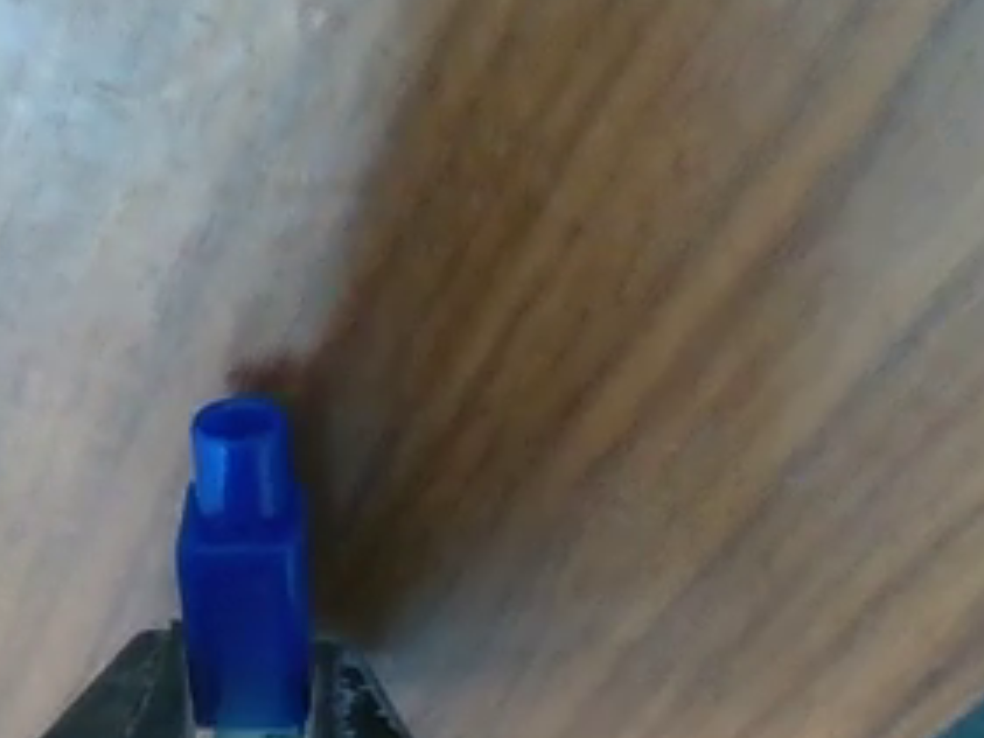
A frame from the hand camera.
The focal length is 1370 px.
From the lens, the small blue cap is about 12.8cm away.
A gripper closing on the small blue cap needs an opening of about 1.2cm.
